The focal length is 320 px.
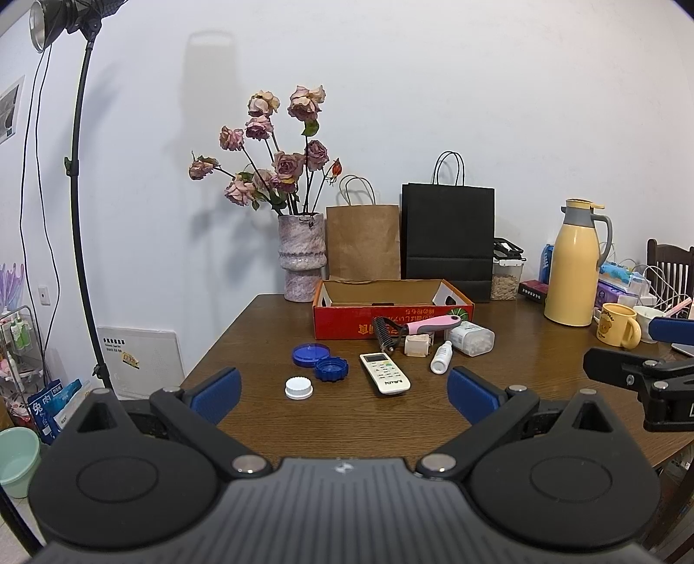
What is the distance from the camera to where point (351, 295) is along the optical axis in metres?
0.853

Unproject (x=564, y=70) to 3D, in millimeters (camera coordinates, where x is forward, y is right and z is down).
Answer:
(770, 800, -800)

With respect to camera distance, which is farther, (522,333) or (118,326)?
(118,326)

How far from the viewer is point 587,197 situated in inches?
35.13

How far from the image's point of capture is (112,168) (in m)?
0.897

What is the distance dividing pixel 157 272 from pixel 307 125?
2.424 ft

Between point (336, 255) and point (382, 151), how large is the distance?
13.32 inches

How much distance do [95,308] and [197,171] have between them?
80.6cm

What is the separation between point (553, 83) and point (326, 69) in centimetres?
79.4

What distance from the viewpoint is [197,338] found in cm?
105.5

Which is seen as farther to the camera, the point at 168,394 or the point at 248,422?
the point at 248,422

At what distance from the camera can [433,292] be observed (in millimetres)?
849

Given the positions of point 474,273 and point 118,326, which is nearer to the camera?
point 474,273

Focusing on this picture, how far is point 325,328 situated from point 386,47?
0.858 meters

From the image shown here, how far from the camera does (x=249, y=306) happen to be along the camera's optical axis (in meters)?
0.853

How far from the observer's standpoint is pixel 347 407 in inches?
16.73

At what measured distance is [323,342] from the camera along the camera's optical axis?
637 mm

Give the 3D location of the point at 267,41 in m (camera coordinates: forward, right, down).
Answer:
(0.789, -0.249, -0.792)

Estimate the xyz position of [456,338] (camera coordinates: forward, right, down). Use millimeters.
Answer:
(574, 208, 90)

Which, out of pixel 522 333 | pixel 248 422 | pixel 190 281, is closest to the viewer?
pixel 248 422

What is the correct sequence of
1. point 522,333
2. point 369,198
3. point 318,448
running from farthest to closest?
1. point 369,198
2. point 522,333
3. point 318,448

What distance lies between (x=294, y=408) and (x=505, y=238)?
2.774 feet

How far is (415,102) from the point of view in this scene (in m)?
0.840
